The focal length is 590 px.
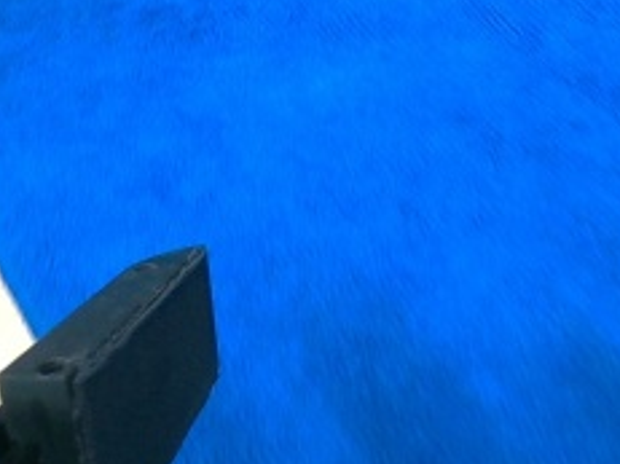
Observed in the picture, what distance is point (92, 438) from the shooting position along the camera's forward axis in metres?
0.067

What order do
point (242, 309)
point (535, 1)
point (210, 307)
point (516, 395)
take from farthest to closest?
point (535, 1) → point (242, 309) → point (516, 395) → point (210, 307)

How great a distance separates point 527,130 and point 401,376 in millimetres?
73

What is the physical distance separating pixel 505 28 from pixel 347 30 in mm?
47

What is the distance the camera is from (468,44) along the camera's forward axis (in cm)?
16.5

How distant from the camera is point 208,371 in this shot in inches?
3.76

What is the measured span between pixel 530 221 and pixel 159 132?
104mm

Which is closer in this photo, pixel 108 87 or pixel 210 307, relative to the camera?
pixel 210 307

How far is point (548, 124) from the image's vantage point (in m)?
0.148

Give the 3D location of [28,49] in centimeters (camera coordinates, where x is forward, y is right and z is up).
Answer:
(19.9, -8.7, 5.7)

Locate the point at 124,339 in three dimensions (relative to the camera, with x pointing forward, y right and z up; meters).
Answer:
(0.073, -0.021, -0.013)

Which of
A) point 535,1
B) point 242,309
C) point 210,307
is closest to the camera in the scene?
point 210,307

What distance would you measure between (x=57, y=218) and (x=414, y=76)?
0.338ft

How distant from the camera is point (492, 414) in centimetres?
11.7

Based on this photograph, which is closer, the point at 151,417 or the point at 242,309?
the point at 151,417

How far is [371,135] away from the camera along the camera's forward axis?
0.157 m

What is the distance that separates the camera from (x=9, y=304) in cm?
15.7

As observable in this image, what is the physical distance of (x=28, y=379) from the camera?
65 millimetres

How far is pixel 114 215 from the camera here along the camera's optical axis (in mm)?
162

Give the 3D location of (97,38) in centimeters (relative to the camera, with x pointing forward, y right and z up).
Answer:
(19.6, -6.5, 6.1)

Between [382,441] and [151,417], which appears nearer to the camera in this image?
[151,417]

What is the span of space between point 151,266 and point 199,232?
6.2cm
